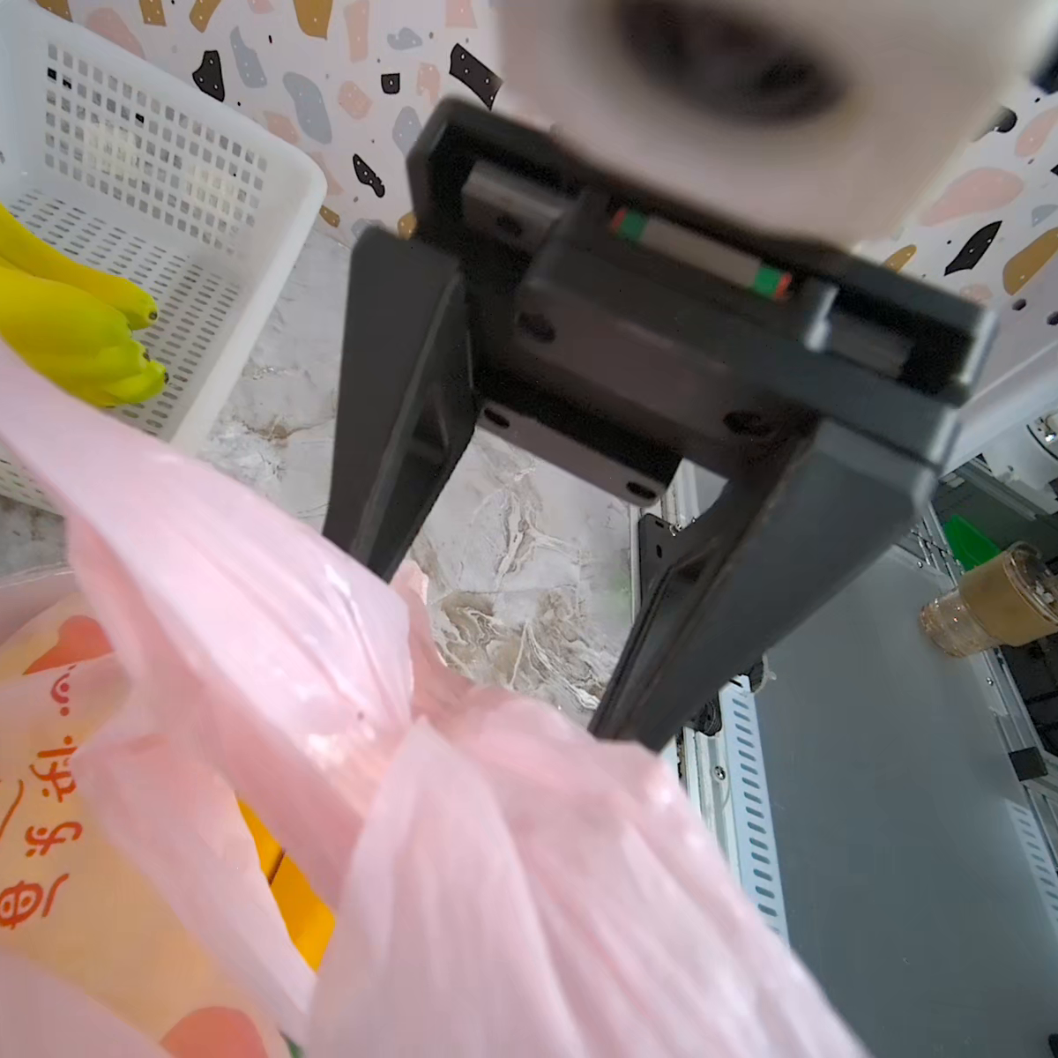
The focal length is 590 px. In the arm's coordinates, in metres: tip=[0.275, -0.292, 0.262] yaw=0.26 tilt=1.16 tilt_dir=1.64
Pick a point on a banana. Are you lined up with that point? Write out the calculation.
Banana: pixel (66, 332)
Where the gripper would land, going straight down: (236, 986)
Error right in the picture ≈ -0.151 m
Error up in the picture ≈ 0.256 m
Picture right, in the arm's axes = (cos(yaw), sin(yaw)) = (cos(0.26), sin(0.26)) = (0.966, 0.257)
Picture up, in the arm's axes = (-sin(yaw), cos(yaw)) = (-0.257, 0.966)
Move = error right * picture right + error up * picture up = -0.151 * (0.966, 0.257) + 0.256 * (-0.257, 0.966) = (-0.212, 0.208) m
Target = tip + move = (0.275, -0.292) + (-0.212, 0.208) = (0.063, -0.084) m
Distance to move = sqrt((-0.212)^2 + 0.208^2) = 0.297 m
Lined up (within 0.02 m)? 0.297 >= 0.02, so no
